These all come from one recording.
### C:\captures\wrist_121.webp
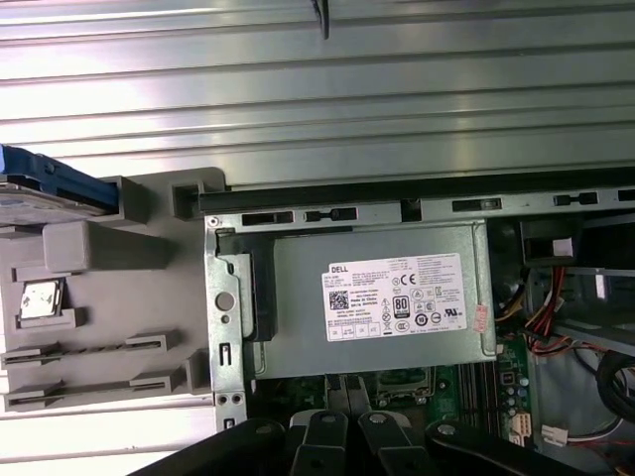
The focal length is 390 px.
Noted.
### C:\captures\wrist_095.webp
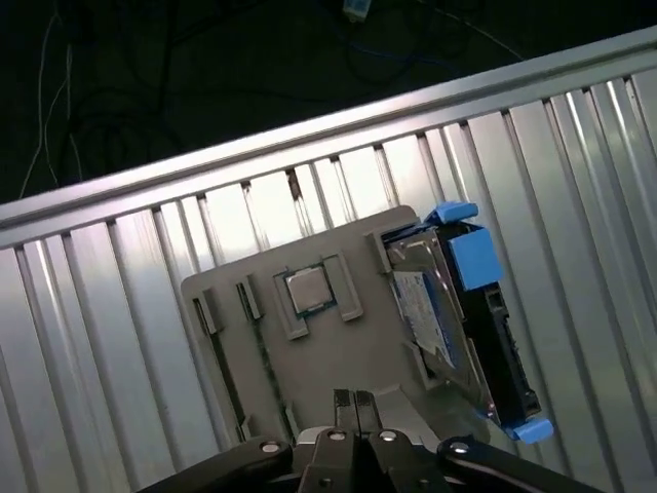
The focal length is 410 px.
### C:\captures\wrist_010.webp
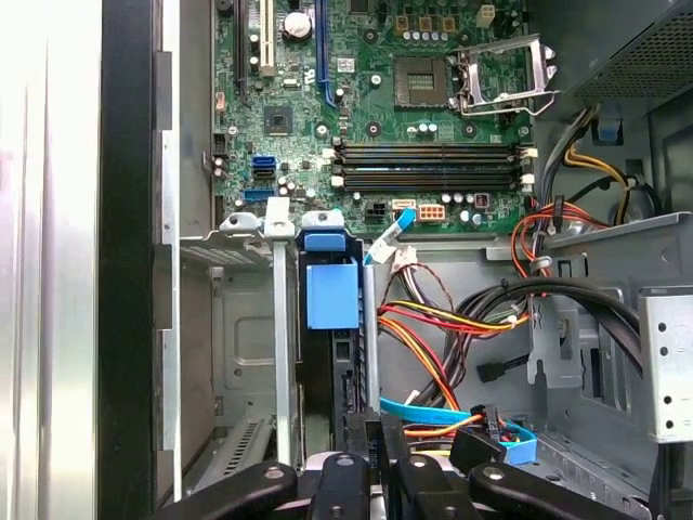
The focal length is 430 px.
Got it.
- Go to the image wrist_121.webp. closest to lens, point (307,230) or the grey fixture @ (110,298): Point (307,230).
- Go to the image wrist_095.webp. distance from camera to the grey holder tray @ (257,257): 33.9 centimeters.
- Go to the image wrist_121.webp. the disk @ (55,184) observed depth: 25.1 centimeters.
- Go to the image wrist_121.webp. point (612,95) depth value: 38.4 centimeters.
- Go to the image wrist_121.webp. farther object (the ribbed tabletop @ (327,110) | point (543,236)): The ribbed tabletop @ (327,110).
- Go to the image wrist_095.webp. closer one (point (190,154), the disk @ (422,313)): The disk @ (422,313).
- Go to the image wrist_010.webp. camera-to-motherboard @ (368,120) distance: 32.5 centimeters.
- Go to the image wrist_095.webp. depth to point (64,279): 33.9 centimeters.
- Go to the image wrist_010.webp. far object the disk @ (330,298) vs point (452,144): Point (452,144).
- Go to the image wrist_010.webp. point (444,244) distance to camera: 33.2 centimeters.
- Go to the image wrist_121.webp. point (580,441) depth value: 36.6 centimeters.
